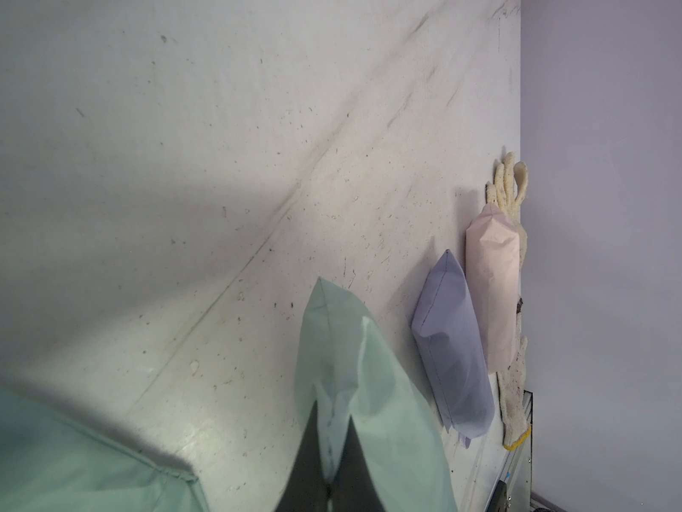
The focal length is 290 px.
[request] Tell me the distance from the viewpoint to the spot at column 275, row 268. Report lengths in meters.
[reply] 0.148 m
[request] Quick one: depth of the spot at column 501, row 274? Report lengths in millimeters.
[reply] 300 mm
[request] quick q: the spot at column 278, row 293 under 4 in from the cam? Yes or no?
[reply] no
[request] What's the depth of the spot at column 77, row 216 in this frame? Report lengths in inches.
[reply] 3.6 in
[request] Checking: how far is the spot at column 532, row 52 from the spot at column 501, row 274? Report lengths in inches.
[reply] 15.8 in
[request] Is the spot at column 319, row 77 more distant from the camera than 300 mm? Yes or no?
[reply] no
